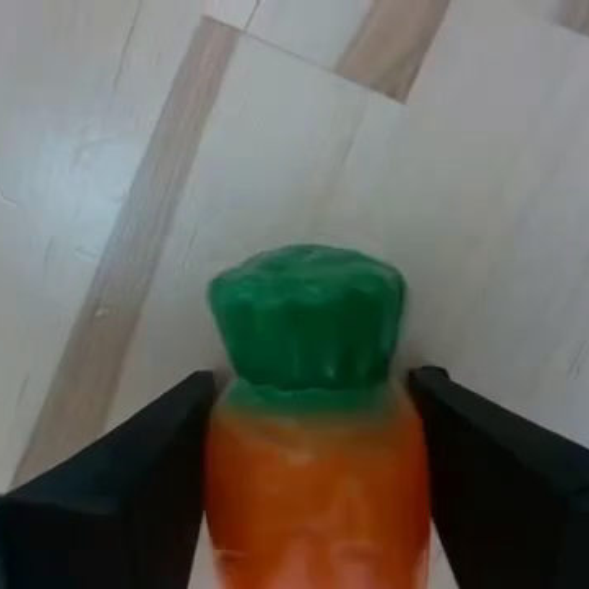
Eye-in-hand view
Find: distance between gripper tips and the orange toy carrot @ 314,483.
32mm
